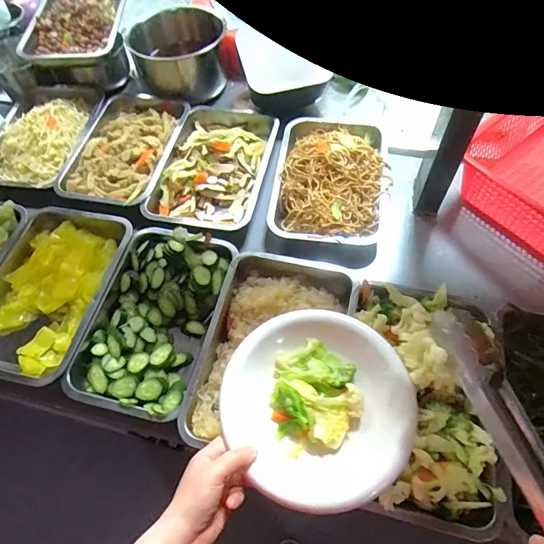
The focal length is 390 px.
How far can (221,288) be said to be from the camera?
613 mm

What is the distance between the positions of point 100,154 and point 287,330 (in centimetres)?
54.9

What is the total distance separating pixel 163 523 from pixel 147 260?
1.300 feet

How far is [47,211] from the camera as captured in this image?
0.71 metres

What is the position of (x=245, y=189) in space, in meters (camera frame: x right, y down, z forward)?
(-0.050, -0.153, 0.730)

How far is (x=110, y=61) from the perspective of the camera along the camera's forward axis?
2.796ft

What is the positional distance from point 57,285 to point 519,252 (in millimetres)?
764

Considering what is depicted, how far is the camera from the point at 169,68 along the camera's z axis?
2.668 ft

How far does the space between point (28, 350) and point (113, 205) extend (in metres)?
0.29

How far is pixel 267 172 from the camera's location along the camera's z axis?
28.71 inches

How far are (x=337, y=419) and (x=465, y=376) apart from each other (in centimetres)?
15.5

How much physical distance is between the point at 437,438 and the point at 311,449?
173 mm

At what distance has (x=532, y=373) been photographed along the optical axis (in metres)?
0.53

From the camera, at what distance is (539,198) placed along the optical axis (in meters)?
0.68

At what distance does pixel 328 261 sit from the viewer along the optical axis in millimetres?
681

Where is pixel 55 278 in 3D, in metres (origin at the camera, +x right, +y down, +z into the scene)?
(-0.357, 0.010, 0.643)

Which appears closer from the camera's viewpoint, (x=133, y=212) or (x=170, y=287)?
(x=170, y=287)

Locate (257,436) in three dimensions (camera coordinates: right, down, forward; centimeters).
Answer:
(-1.6, 18.8, 44.6)

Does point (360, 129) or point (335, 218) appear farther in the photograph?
point (360, 129)

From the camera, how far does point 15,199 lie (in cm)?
75.5

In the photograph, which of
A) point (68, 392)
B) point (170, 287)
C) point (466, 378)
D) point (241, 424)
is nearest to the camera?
point (466, 378)

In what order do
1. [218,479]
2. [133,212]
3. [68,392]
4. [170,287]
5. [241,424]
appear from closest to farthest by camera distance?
[218,479], [241,424], [68,392], [170,287], [133,212]

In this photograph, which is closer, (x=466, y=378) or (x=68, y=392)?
(x=466, y=378)
